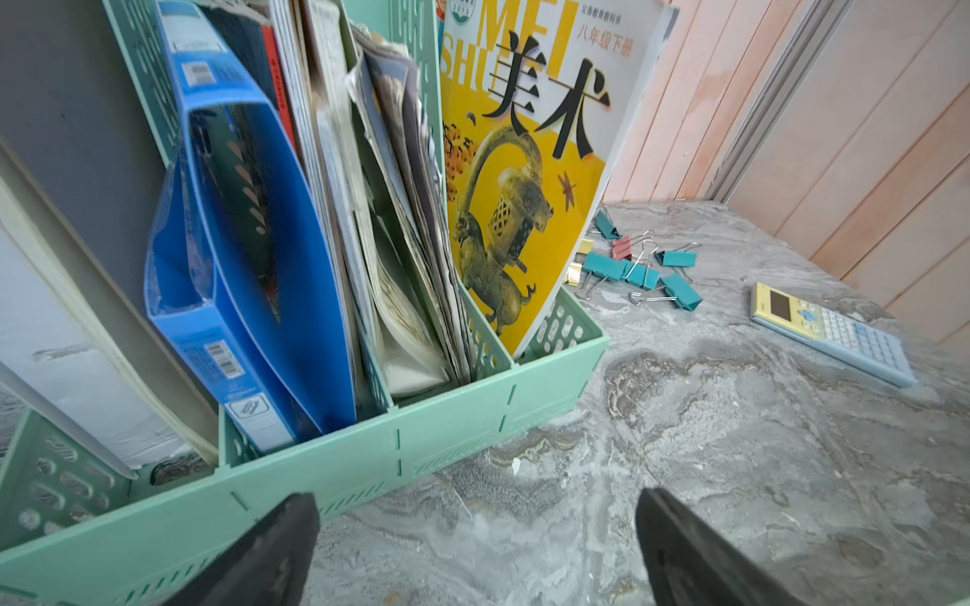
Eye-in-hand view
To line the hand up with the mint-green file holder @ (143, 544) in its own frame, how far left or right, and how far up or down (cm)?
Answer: left: 15 cm, down: 7 cm
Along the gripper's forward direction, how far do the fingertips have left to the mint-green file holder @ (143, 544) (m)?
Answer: 0.03 m
